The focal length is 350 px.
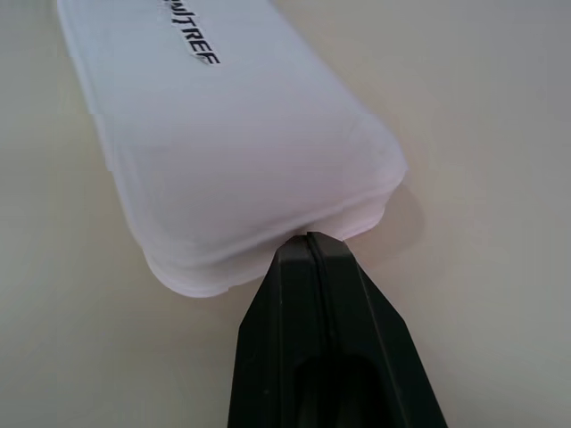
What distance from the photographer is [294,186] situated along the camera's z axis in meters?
0.09

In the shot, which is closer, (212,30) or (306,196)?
(306,196)

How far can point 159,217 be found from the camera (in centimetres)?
8.3

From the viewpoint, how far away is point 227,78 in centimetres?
11.2

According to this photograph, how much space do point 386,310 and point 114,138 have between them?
82 millimetres

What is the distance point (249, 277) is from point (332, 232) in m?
0.03

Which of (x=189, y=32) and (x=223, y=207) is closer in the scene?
(x=223, y=207)

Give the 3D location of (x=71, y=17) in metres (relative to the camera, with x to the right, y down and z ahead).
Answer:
(-0.079, -0.074, 0.131)

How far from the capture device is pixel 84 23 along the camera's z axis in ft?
0.42

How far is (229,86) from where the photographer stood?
4.35 inches

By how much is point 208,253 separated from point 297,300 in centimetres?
2.7

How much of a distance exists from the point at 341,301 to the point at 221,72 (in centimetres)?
8.5

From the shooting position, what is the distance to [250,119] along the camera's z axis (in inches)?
4.03

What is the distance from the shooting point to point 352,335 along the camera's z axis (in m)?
0.06

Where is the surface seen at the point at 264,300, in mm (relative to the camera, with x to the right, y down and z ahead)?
(-3, 17, 69)

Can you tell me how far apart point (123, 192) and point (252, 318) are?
0.05 m

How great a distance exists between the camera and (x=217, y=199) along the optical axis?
0.09 metres

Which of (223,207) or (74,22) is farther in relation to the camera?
(74,22)

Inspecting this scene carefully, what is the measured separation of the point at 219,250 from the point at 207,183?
0.060 feet

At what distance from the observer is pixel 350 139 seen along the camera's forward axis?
4.05 inches

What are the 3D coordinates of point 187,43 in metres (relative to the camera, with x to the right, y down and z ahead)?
(-0.032, -0.059, 0.120)
